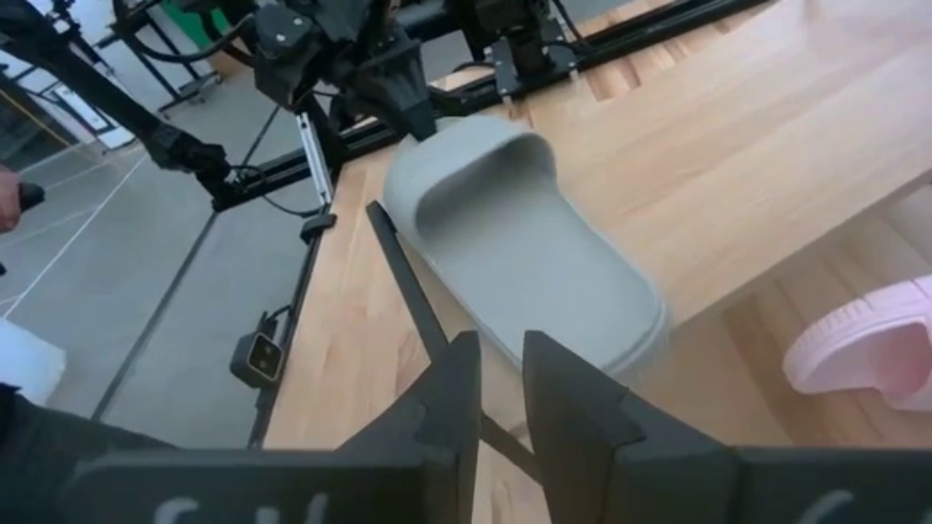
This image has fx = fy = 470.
To put the pink slide located at <862, 348> on the opposite side of the grey slide located at <535, 274> in the camera's view, should it be moved right or left?
(1) right
(2) left
-> (2) left
To bring the pink slide located at <862, 348> horizontally closer to the grey slide located at <535, 274>, is moving it leftward in the image the wrong way?
(1) no
(2) yes
-> (1) no
